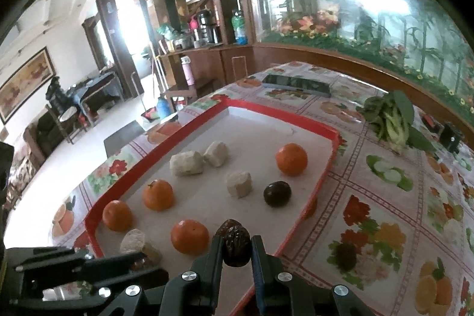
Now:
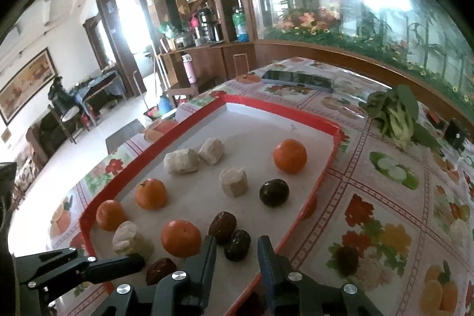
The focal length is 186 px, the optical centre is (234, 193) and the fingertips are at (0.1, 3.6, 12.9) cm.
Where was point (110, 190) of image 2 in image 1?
[115, 191]
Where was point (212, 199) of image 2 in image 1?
[218, 199]
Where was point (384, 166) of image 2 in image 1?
[380, 168]
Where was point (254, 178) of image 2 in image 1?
[258, 179]
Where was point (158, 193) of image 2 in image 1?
[166, 193]
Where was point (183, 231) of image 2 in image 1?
[193, 230]
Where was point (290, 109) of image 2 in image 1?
[290, 113]
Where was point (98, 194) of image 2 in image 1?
[103, 195]
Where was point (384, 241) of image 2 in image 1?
[380, 239]
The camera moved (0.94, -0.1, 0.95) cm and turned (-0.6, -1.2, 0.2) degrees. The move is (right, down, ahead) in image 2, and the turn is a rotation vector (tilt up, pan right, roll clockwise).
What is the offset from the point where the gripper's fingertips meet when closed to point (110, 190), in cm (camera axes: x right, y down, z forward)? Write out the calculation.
Same point in image 1: (115, 191)
Lens distortion: too large to triangulate
Estimated depth ≈ 19.7 cm
Right of the camera ≈ -15.7 cm
Down from the camera ≈ -0.3 cm
Offset = (right, down, depth) - fingertips = (-15.7, -0.3, 19.7) - (0.1, 3.6, 12.9) = (-15.8, -3.9, 6.8) cm
Between the fingers? no
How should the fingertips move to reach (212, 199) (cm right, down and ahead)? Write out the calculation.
Same point in image 1: (218, 199)
Lens distortion: small
Corrected for the turn = (218, 199) rotated by (0.6, 1.2, -0.2) degrees = (222, 197)
Shift in x = 222 - 212 = 10 px
Pixels from centre = 222 - 234 = -12 px
Depth = (focal length · move right - pixels from centre · move ahead) / shift = (186 · 0.94 - (-12) · 0.95) / 10 = (174.84 - (-11.4)) / 10 = 186.24 / 10 = 18.6 cm
Right of the camera = (x - centre x) · depth / focal length = (212 - 234) · 18.6 / 186 = -2.2 cm
Down from the camera = (y - centre y) · depth / focal length = (199 - 193) · 18.6 / 186 = 0.6 cm
Offset = (right, down, depth) - fingertips = (-2.2, 0.6, 18.6) - (0.1, 3.6, 12.9) = (-2.3, -3.0, 5.7) cm
Between the fingers? no
